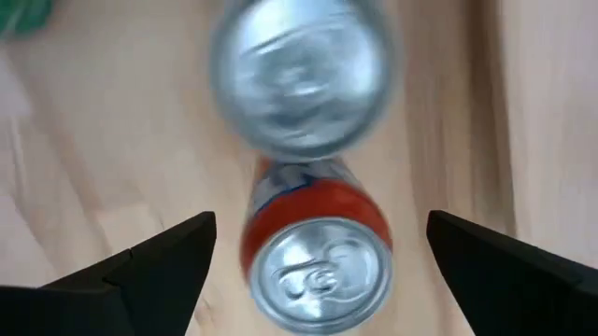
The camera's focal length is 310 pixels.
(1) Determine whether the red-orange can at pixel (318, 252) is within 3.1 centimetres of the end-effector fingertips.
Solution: Yes.
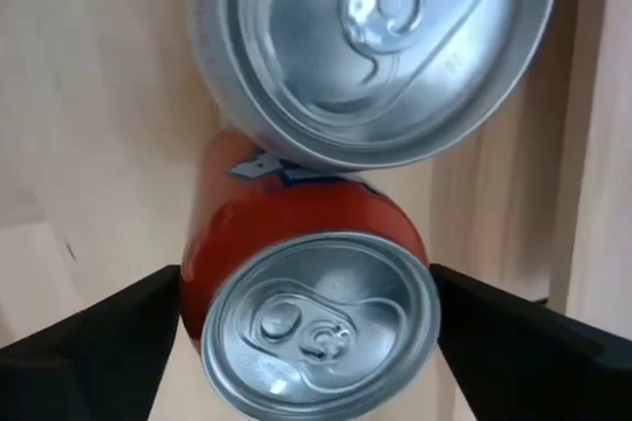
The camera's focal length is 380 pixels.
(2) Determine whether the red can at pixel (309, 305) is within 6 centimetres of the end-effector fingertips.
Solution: Yes.
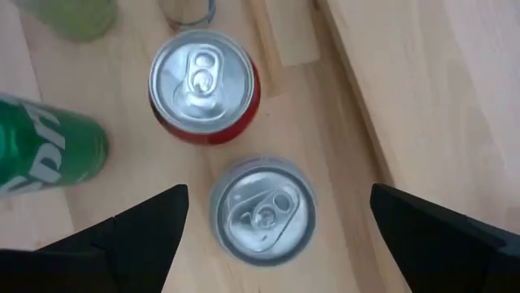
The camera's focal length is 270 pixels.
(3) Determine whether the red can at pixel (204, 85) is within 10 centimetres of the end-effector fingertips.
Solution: Yes.
